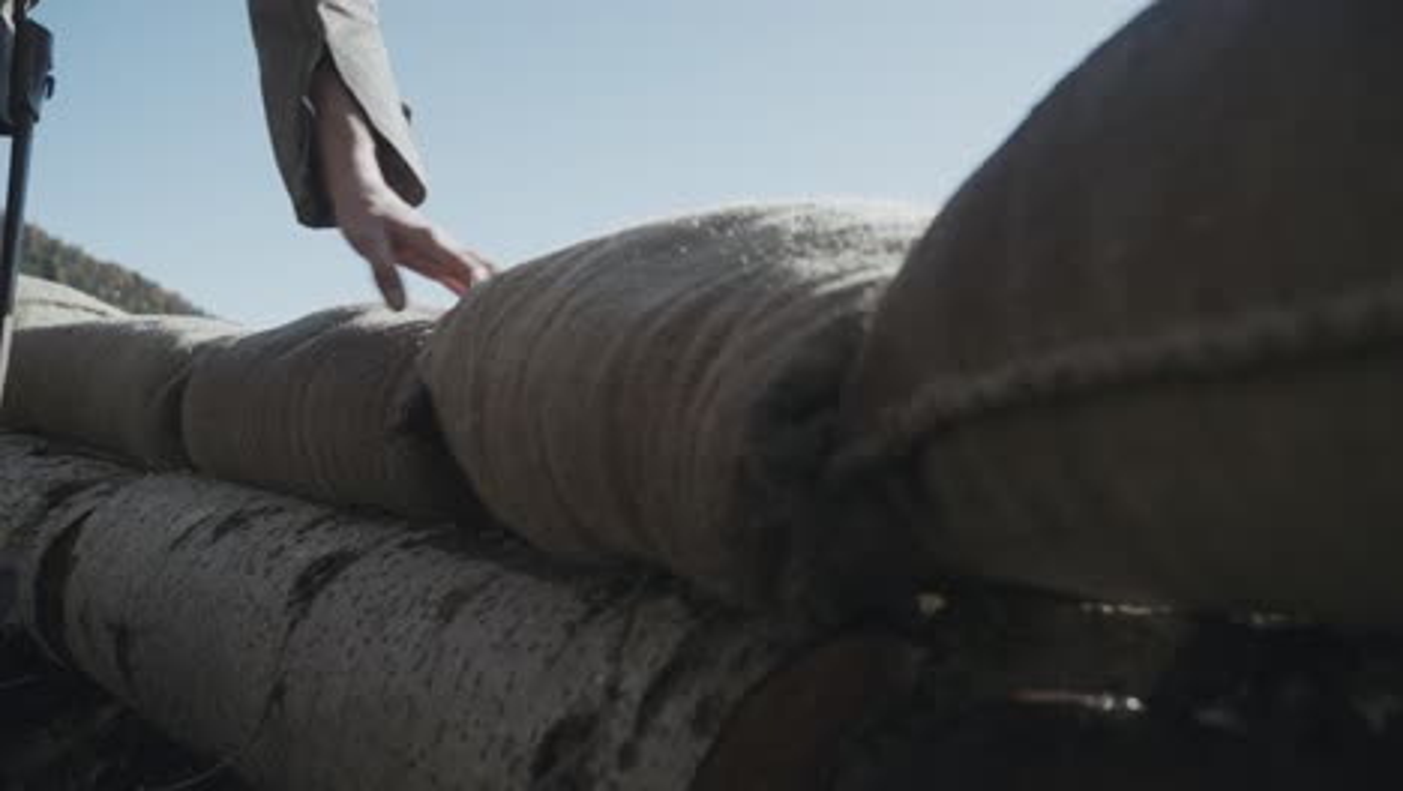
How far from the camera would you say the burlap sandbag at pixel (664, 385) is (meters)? The depth is 1.50 meters.
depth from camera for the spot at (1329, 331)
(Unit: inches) 44 inches, roughly.
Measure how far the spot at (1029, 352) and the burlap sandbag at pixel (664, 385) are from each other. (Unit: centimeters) 37 centimeters
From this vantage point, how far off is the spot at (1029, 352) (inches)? Somewhere near 48 inches.
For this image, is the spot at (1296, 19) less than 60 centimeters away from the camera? No.
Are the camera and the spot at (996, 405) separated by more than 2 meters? No.
